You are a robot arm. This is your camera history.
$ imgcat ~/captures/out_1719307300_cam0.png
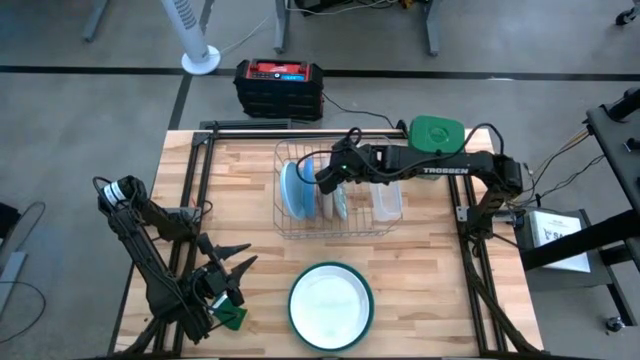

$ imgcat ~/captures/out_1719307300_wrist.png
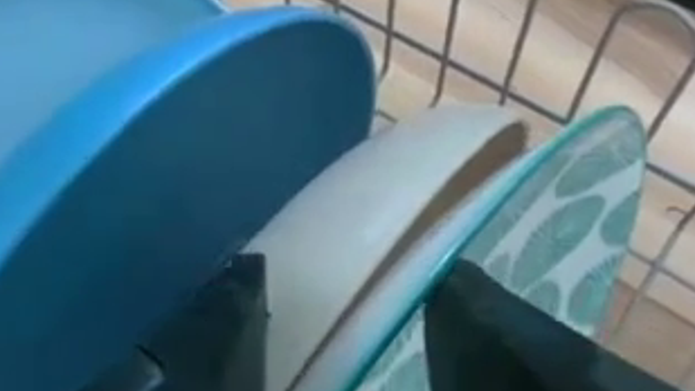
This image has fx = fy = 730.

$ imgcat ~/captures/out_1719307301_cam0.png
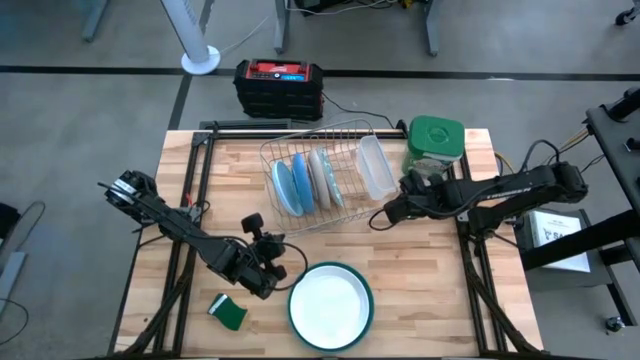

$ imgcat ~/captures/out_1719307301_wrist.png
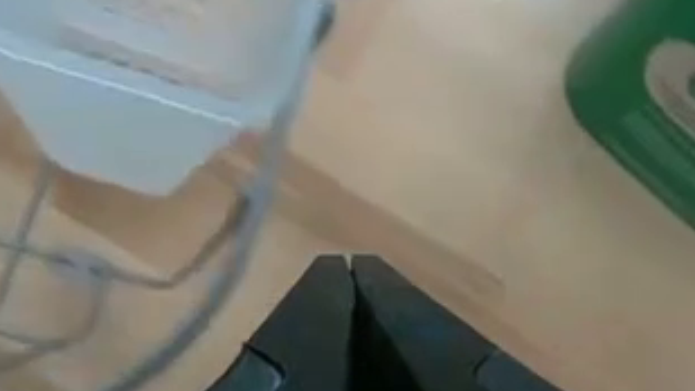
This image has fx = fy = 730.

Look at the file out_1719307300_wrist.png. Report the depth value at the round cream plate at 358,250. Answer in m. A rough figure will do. I'd estimate 0.10 m.
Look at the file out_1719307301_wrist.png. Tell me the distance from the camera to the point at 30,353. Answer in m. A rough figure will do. 0.22 m.
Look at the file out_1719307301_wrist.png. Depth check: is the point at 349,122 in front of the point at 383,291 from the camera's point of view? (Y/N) N
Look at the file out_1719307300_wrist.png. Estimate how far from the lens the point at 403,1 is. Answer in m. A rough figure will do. About 0.37 m.
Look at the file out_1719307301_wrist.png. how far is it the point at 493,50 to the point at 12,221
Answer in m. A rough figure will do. 0.18 m
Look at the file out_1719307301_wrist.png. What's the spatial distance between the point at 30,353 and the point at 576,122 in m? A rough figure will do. Looks like 0.20 m.
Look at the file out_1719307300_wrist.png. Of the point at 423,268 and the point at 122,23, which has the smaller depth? The point at 423,268, it seems.
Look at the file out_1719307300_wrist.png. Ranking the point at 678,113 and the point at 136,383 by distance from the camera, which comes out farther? The point at 678,113 is the more distant one.
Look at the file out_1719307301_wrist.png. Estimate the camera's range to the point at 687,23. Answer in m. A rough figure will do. Depth: 0.20 m.
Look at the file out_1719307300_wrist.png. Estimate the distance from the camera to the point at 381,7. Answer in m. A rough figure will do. 0.37 m or so.
